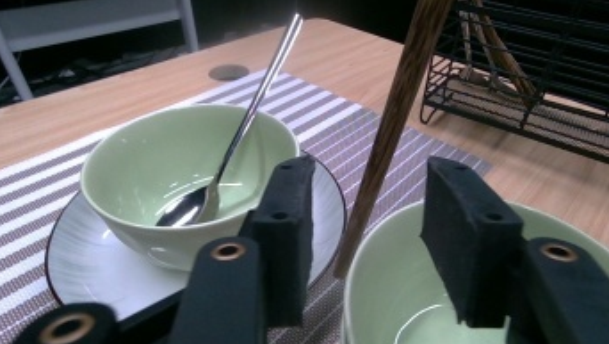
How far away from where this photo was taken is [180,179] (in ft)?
0.924

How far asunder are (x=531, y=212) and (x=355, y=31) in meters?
0.513

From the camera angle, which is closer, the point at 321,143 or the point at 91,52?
the point at 321,143

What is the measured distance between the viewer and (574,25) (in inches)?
10.99

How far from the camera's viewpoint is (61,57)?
1922 millimetres

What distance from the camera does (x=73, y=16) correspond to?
1.604m

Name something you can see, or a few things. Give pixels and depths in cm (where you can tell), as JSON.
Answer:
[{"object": "brown chopstick", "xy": [399, 106]}, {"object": "metal spoon", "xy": [237, 132], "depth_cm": 26.8}, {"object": "dark-rimmed white saucer", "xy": [97, 266], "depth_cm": 24.4}]

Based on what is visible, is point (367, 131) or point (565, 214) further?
point (367, 131)

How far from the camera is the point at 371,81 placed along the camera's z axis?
0.479m

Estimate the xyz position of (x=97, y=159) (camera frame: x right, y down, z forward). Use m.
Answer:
(-0.119, -0.007, 0.231)

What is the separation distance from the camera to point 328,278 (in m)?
0.250

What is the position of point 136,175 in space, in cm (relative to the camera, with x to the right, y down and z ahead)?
(-10.8, 0.2, 25.8)

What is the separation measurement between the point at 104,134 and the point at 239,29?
2149 mm

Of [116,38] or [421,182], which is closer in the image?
[421,182]

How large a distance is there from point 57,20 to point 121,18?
23.8 centimetres

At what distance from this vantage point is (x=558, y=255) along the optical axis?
0.065 meters

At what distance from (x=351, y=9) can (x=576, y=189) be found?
4.496ft

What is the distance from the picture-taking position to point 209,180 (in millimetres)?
288
